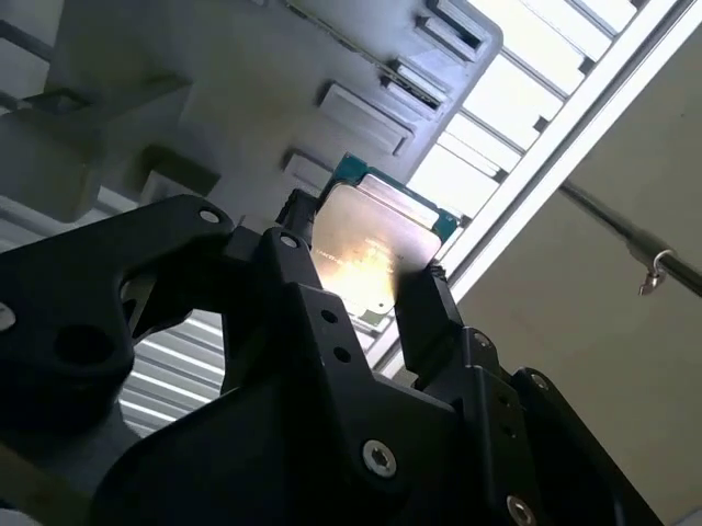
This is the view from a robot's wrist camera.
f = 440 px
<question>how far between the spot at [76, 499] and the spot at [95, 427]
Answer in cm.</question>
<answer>1.0</answer>
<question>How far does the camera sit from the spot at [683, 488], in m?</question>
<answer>1.981</answer>
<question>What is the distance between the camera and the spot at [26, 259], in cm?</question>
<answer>6.9</answer>
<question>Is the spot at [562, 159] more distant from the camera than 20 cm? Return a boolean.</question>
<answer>true</answer>
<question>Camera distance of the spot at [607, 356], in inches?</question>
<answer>59.7</answer>
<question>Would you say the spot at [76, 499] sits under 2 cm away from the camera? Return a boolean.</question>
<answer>false</answer>
